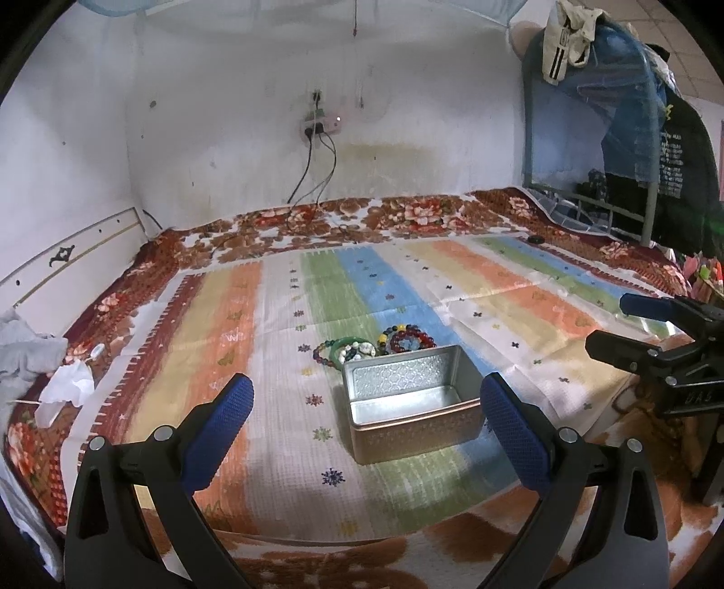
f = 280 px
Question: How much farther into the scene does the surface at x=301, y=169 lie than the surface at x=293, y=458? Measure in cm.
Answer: About 89.5 centimeters further away.

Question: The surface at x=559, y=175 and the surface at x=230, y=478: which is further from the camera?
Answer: That would be the surface at x=559, y=175.

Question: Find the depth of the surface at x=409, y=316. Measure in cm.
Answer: About 51.2 centimeters.

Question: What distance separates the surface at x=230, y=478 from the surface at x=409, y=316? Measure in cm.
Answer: About 39.7 centimeters apart.

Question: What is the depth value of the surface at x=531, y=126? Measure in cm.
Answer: Approximately 118.4 centimeters.

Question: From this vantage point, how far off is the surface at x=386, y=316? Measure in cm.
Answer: 51.7 centimeters.

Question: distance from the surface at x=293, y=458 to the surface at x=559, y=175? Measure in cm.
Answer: I get 200.4 centimeters.

